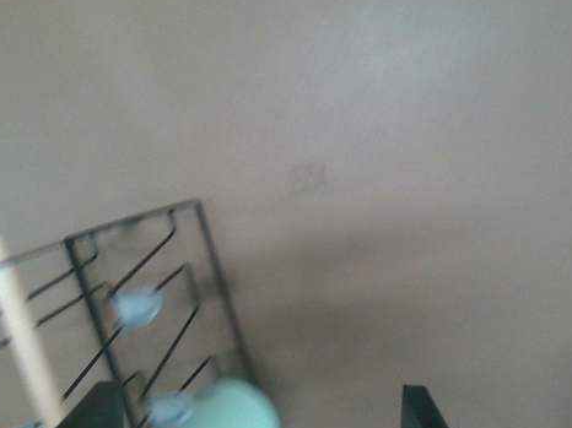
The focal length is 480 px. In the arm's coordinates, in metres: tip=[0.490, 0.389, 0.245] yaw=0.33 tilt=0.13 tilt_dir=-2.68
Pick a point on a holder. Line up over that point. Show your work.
Holder: at (135, 307)
Where the gripper would land: (320, 253)
Offset right in the picture ≈ -0.096 m
Offset up in the picture ≈ -0.003 m
Picture right, in the arm's axes = (cos(yaw), sin(yaw)) = (cos(0.33), sin(0.33)) = (0.946, 0.324)
Picture up, in the arm's axes = (-sin(yaw), cos(yaw)) = (-0.324, 0.946)
Move = offset right × picture right + offset up × picture up = -0.096 × (0.946, 0.324) + (-0.003) × (-0.324, 0.946) = (-0.090, -0.034) m
Goal = tip + move = (0.490, 0.389) + (-0.090, -0.034) = (0.400, 0.355) m
Length of the move = √((-0.090)² + (-0.034)²) = 0.096 m
Lined up before moving (within 0.02 m)? 0.096 ≥ 0.02, so no
